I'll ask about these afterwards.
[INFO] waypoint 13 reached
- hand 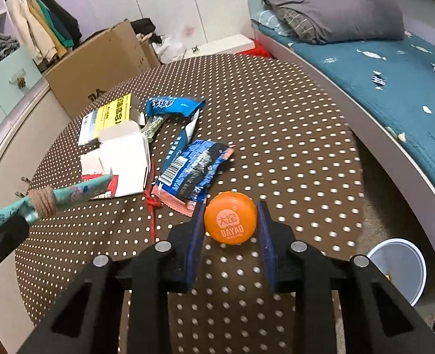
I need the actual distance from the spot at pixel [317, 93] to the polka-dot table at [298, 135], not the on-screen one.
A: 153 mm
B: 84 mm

B: 84 mm

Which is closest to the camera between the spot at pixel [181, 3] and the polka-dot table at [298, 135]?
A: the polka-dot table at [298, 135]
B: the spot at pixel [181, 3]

A: the polka-dot table at [298, 135]

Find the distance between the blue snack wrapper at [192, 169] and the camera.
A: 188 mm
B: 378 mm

A: 188 mm

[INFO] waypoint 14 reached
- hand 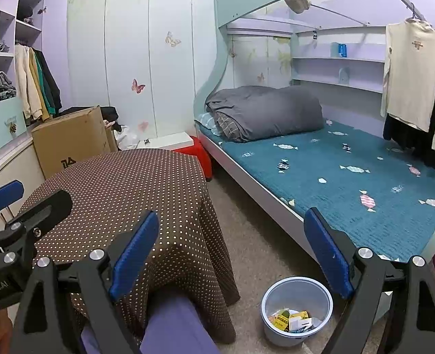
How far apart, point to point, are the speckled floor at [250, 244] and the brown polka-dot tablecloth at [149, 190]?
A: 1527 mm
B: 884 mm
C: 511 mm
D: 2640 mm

B: 884 mm

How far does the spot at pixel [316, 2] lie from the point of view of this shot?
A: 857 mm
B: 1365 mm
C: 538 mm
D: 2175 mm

A: 857 mm

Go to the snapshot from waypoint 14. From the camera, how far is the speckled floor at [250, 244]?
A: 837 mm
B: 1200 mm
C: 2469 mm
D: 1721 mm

B: 1200 mm

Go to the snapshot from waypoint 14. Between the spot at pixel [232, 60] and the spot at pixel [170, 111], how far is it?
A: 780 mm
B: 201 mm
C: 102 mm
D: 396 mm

A: 780 mm

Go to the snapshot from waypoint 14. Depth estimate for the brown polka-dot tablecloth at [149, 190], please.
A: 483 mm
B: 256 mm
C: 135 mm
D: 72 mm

A: 483 mm

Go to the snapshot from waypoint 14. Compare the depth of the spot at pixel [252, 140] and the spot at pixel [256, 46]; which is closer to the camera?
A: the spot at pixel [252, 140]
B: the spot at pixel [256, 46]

A: the spot at pixel [252, 140]

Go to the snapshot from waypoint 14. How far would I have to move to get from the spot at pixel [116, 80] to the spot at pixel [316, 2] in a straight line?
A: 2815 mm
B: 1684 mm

B: 1684 mm

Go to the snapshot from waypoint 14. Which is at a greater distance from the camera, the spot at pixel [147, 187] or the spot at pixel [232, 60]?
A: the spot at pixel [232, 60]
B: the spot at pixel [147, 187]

A: the spot at pixel [232, 60]

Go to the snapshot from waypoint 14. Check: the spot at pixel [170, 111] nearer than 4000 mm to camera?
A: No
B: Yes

B: Yes

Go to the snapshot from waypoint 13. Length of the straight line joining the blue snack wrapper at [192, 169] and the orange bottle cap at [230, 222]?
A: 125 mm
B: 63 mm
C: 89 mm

C: 89 mm

